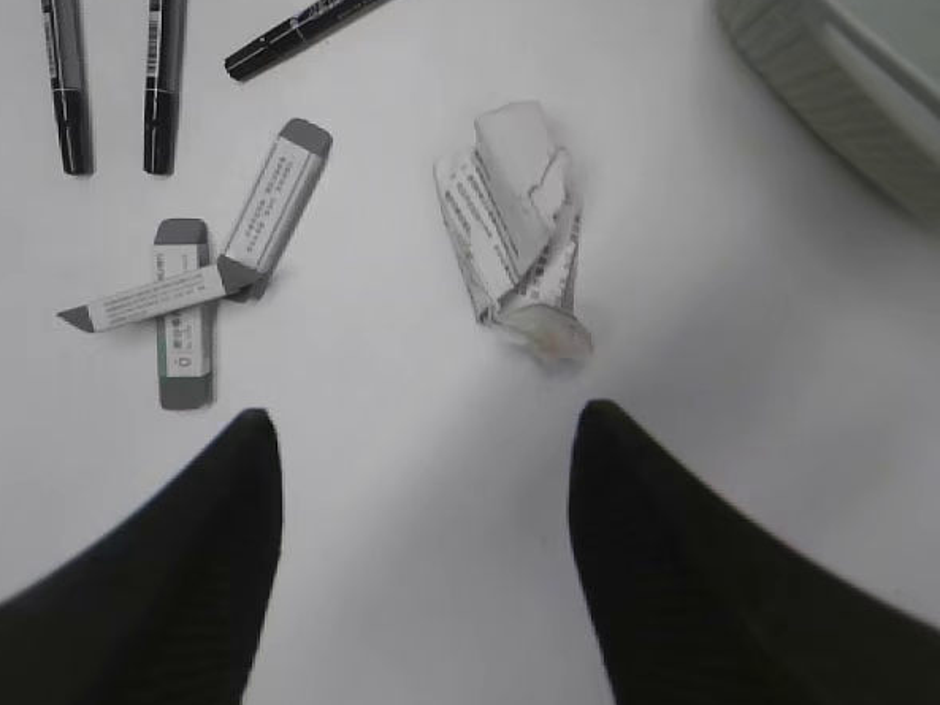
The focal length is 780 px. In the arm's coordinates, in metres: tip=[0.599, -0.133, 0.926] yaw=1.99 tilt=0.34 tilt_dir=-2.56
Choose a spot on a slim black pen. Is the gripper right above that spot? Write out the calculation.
Slim black pen: pixel (68, 75)
Going straight down, the gripper lands at: (445, 334)
Offset right in the picture ≈ -0.127 m
Offset up in the picture ≈ 0.089 m
Picture right, in the arm's axes = (cos(yaw), sin(yaw)) = (cos(1.99), sin(1.99)) = (-0.407, 0.913)
Picture up, in the arm's axes = (-sin(yaw), cos(yaw)) = (-0.913, -0.407)
Move = offset right × picture right + offset up × picture up = -0.127 × (-0.407, 0.913) + 0.089 × (-0.913, -0.407) = (-0.030, -0.152) m
New position = tip + move = (0.599, -0.133) + (-0.030, -0.152) = (0.569, -0.285) m
Length of the move = √((-0.030)² + (-0.152)²) = 0.155 m
Lined up (within 0.02 m)? 0.155 ≥ 0.02, so no
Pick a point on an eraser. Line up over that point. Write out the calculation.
Eraser: pixel (181, 252)
Going straight down, the gripper lands at: (445, 334)
Offset right in the picture ≈ -0.088 m
Offset up in the picture ≈ 0.029 m
Picture right, in the arm's axes = (cos(yaw), sin(yaw)) = (cos(1.99), sin(1.99)) = (-0.407, 0.913)
Picture up, in the arm's axes = (-sin(yaw), cos(yaw)) = (-0.913, -0.407)
Move = offset right × picture right + offset up × picture up = -0.088 × (-0.407, 0.913) + 0.029 × (-0.913, -0.407) = (0.009, -0.092) m
New position = tip + move = (0.599, -0.133) + (0.009, -0.092) = (0.608, -0.225) m
Length of the move = √(0.009² + (-0.092)²) = 0.092 m
Already lined up (within 0.02 m)? 0.092 ≥ 0.02, so no
